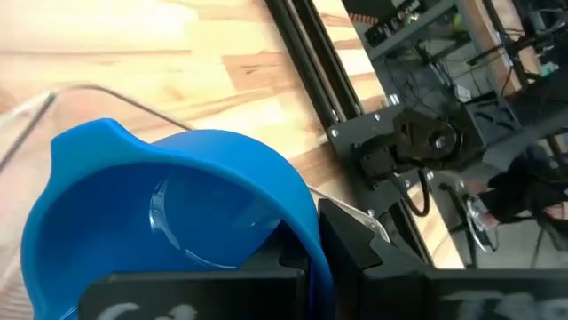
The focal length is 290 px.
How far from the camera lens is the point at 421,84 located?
2344 millimetres

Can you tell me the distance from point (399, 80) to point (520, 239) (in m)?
2.15

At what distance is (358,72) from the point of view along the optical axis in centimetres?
48.2

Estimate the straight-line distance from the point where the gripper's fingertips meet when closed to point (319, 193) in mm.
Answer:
228

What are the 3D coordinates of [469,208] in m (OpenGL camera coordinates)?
(1.363, -0.337, -2.130)

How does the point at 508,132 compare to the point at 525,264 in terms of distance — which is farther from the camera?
the point at 525,264

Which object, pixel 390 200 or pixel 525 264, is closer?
pixel 390 200

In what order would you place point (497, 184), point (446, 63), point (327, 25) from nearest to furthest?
point (327, 25) → point (497, 184) → point (446, 63)

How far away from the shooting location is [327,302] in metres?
0.07

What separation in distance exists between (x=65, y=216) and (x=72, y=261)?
0.02 metres

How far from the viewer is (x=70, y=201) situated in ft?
0.28

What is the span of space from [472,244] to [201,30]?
2.44 metres

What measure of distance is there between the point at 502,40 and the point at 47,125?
65.17 inches

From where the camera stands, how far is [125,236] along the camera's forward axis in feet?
0.36

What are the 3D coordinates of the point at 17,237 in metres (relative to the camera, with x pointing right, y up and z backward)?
(-0.166, -0.046, -0.176)

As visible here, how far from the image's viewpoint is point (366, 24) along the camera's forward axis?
2.19 meters

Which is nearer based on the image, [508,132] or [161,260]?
[161,260]

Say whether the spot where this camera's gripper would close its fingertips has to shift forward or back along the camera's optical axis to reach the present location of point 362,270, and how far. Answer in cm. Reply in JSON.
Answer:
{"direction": "back", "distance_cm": 5.1}

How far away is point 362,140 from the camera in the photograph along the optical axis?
0.38 meters

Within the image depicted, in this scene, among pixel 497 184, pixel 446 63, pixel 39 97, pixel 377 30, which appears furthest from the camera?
pixel 446 63

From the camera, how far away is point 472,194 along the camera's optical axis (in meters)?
2.17

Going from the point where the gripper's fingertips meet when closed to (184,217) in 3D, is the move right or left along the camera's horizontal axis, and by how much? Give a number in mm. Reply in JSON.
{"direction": "left", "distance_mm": 54}

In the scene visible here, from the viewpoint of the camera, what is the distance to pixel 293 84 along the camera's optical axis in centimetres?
37.1

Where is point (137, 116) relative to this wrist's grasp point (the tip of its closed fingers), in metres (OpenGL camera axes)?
(-0.136, 0.059, -0.132)

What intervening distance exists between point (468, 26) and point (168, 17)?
1.50 meters

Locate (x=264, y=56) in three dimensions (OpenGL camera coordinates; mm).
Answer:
(-27, 132, -354)

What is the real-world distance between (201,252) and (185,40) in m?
0.24
